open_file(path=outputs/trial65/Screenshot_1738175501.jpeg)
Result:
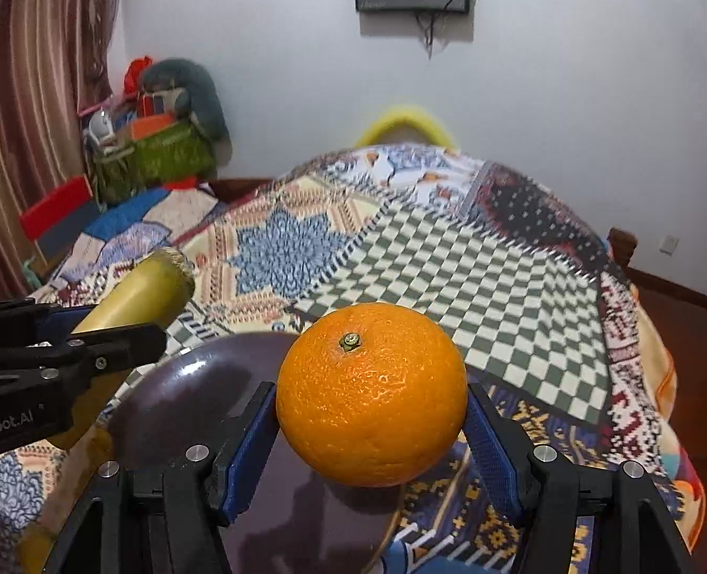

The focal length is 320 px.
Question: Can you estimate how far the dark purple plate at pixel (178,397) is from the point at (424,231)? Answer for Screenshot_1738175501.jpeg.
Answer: Approximately 28.5 cm.

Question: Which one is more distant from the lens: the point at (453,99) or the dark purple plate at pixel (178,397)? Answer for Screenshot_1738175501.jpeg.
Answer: The point at (453,99).

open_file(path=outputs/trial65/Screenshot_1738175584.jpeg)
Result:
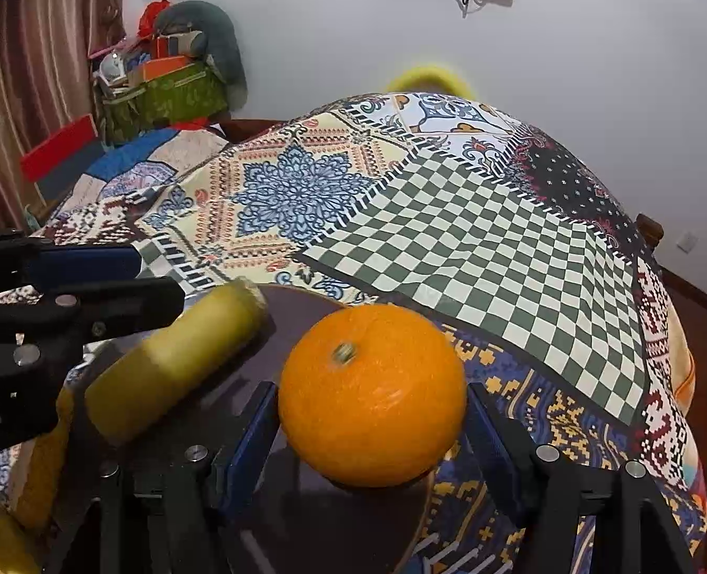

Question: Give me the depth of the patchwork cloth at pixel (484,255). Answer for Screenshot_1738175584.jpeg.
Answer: Approximately 22.9 cm.

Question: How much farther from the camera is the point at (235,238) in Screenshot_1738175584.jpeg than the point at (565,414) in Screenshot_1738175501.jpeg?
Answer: 6.8 cm.

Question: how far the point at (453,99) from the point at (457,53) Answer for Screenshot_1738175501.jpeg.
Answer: Approximately 18.7 cm.

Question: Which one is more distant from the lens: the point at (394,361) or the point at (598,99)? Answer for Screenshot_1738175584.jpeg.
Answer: The point at (598,99).

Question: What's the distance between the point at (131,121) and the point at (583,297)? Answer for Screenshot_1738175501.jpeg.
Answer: Approximately 173.2 cm.

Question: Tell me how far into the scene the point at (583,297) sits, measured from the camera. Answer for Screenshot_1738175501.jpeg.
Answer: Approximately 27.7 cm.

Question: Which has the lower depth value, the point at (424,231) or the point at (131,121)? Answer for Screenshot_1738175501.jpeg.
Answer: The point at (424,231).

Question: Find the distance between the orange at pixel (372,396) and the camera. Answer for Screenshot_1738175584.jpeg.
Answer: Approximately 8.5 cm.

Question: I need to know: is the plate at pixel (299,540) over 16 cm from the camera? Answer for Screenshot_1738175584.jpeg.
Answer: No.

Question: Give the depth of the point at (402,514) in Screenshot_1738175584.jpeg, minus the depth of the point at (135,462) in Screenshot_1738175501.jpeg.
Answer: -5.0 cm.

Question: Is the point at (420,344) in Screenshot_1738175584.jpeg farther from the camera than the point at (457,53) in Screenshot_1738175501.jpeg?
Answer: No.

